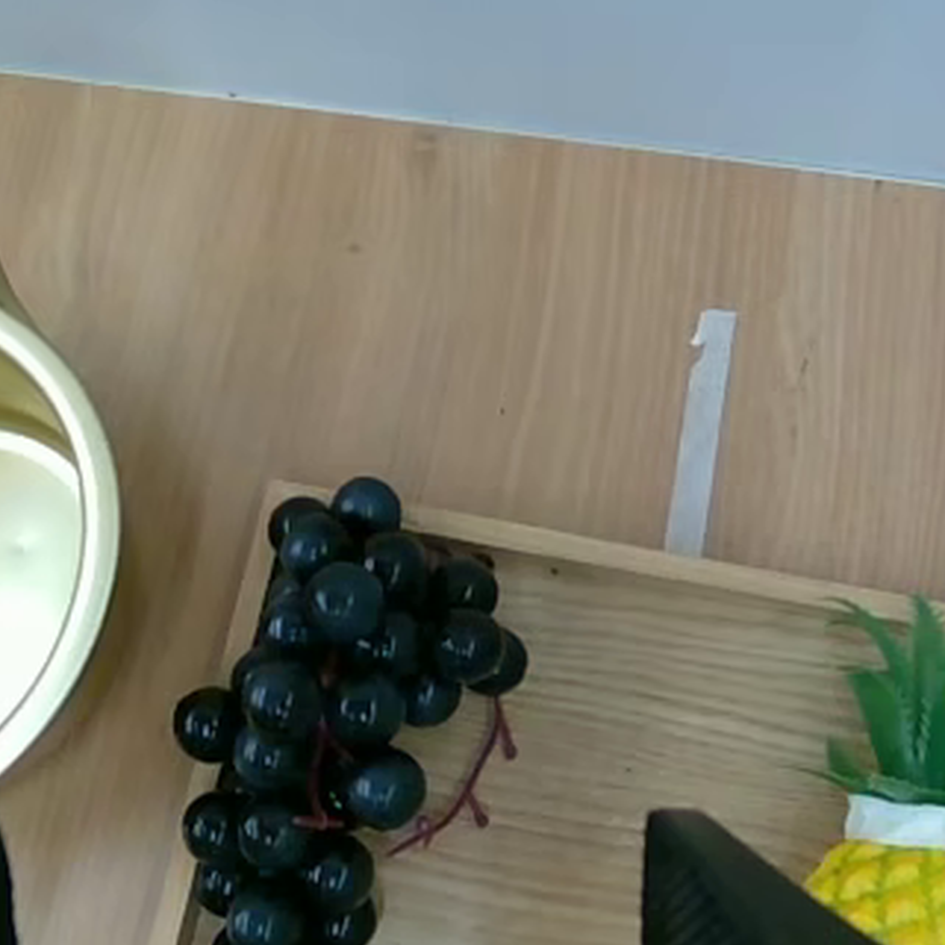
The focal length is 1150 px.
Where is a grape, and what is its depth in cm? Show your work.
Location: (207, 716)
Opposite edges: (207, 687), (207, 761)
Apparent span = 761 − 687 = 74 px
Physical span ≈ 2.0 cm
Distance from the camera = focal length × physical span ÷ apparent span = 1150 × 2.0 ÷ 74 = 31.1 cm
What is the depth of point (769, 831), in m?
0.34
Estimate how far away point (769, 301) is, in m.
0.39
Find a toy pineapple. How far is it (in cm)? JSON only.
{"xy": [914, 878], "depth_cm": 27.8}
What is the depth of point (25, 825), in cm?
36.3
